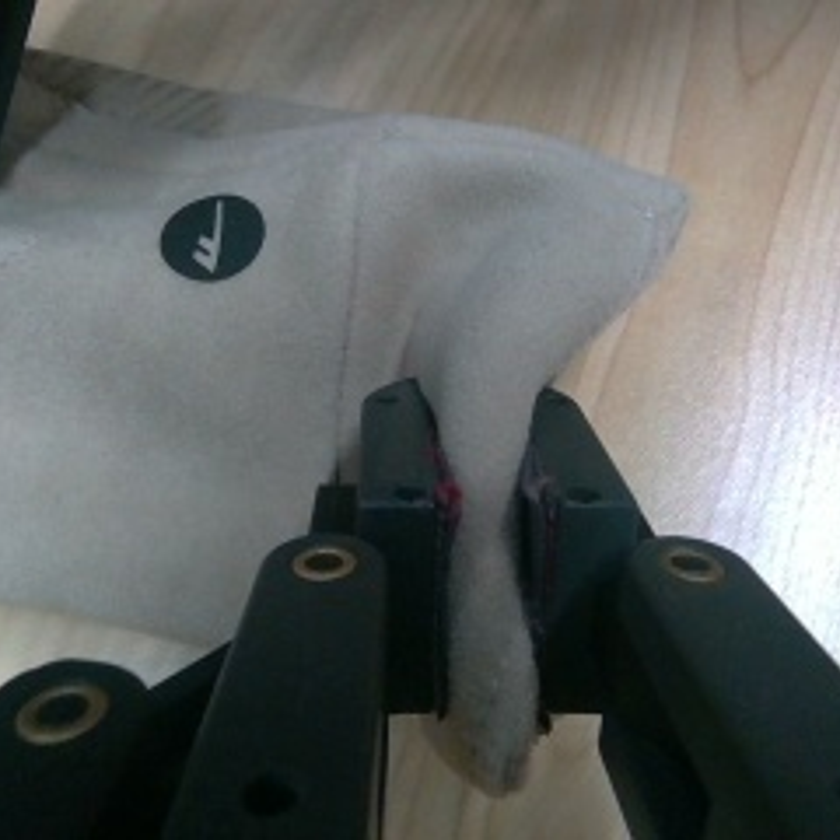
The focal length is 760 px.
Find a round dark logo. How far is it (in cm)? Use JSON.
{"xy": [215, 229], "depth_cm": 12.9}
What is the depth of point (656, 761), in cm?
6.6
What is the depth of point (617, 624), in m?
0.074
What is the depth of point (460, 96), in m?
0.153
